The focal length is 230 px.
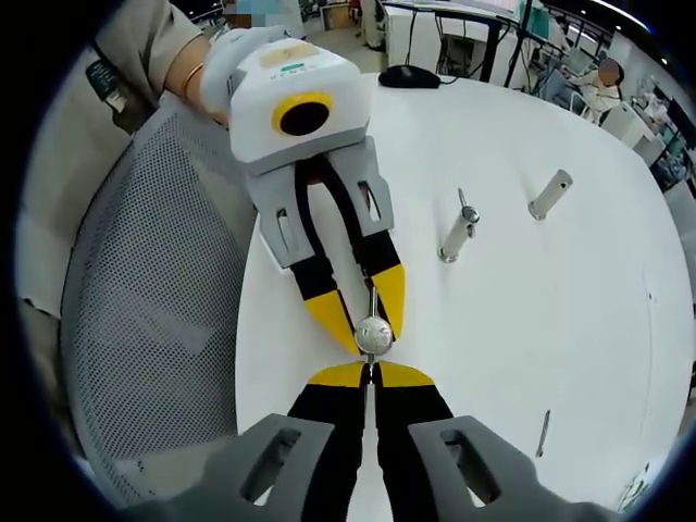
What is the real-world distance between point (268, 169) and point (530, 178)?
28.9cm

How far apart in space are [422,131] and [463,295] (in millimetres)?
214

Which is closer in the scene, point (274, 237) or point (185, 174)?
point (274, 237)

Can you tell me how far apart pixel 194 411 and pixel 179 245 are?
180 mm

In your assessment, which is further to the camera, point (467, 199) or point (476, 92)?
point (476, 92)

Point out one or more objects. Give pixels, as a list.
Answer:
- cotter pin (372, 301)

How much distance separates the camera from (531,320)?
0.161m

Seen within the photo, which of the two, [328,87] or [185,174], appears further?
[185,174]

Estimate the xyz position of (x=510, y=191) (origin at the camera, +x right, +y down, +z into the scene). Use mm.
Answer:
(167, -79, 213)

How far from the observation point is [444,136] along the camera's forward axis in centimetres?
25.1

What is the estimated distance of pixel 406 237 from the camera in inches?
7.89

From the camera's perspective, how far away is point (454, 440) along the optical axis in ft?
0.155

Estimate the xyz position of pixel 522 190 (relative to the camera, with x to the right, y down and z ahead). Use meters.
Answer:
(0.187, -0.083, 0.213)

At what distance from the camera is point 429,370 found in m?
0.157

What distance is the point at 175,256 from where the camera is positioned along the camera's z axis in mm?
169

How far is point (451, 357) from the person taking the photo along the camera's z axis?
0.521 feet

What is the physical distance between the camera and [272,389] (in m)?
0.158

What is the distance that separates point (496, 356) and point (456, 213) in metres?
0.136
